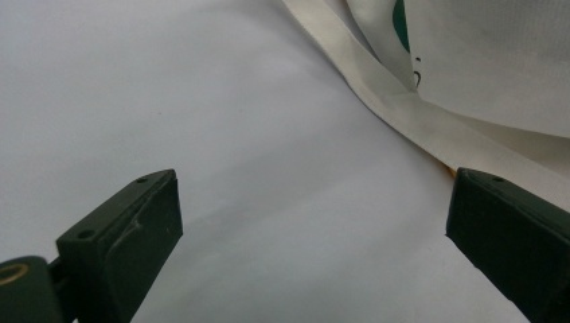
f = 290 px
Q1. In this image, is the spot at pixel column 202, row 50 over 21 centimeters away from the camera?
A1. No.

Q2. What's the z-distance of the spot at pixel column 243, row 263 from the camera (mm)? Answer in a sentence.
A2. The depth of the spot at pixel column 243, row 263 is 133 millimeters.

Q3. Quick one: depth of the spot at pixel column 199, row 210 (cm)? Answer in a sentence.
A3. The distance from the camera to the spot at pixel column 199, row 210 is 13.6 centimeters.

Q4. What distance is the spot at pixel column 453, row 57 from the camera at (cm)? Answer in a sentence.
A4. Relative to the camera, the spot at pixel column 453, row 57 sits at a depth of 10.4 centimeters.

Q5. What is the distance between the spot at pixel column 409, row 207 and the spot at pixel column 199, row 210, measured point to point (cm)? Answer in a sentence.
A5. The distance separating the spot at pixel column 409, row 207 and the spot at pixel column 199, row 210 is roughly 11.3 centimeters.

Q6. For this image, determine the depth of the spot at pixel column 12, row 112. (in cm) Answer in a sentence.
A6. Looking through the camera, the spot at pixel column 12, row 112 is about 13.0 centimeters away.

